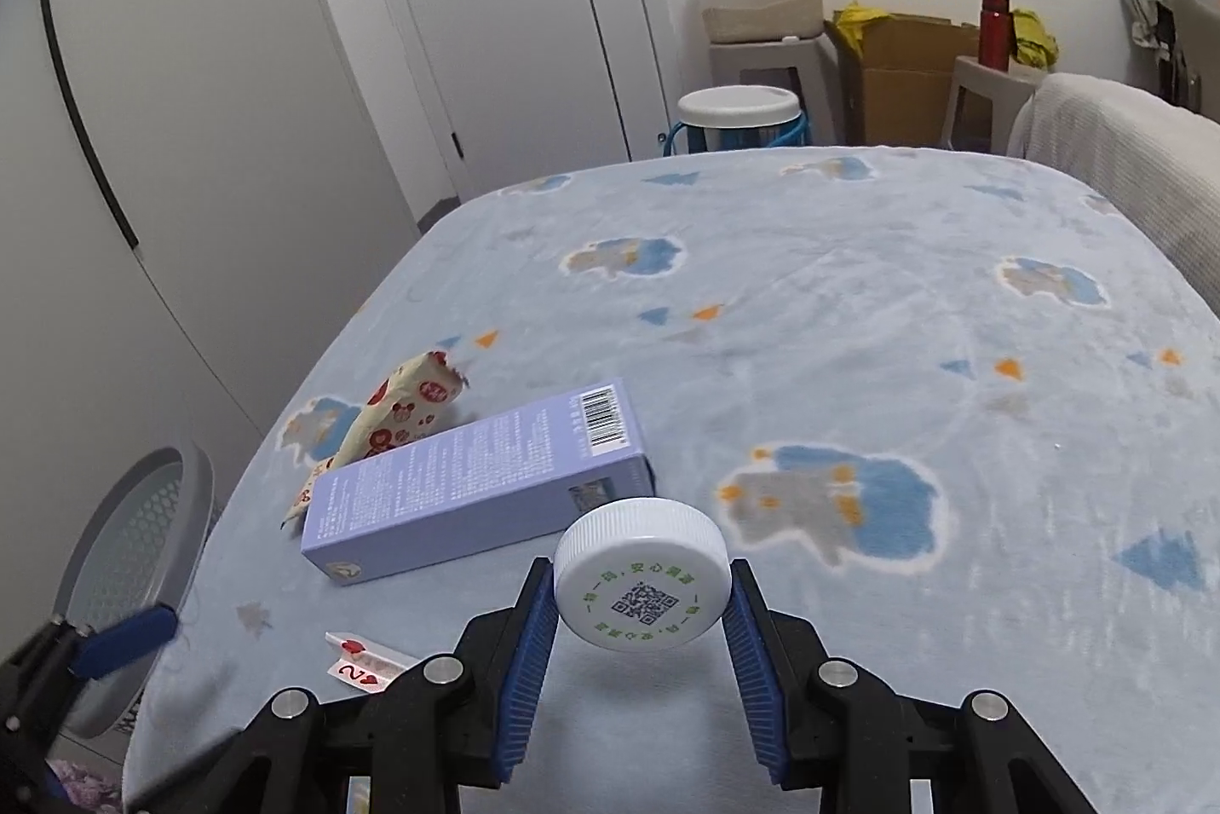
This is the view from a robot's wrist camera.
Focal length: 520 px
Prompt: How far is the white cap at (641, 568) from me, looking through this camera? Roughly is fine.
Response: Approx. 10 centimetres.

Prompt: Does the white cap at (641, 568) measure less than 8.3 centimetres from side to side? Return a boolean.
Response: True

